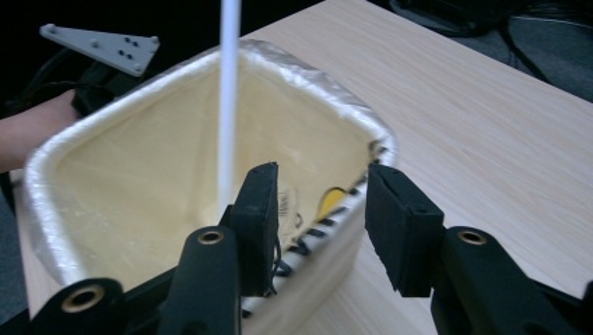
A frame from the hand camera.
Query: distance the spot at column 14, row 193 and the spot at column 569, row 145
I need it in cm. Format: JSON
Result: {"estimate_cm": 61.9}
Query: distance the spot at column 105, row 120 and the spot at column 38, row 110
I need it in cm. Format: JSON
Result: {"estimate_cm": 17.1}
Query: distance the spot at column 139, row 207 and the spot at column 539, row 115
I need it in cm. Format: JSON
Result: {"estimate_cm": 43.3}
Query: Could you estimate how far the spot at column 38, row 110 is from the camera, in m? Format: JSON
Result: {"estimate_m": 0.295}
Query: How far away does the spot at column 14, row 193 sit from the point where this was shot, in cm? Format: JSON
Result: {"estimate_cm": 34.6}
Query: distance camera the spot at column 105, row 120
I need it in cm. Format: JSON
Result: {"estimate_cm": 19.0}
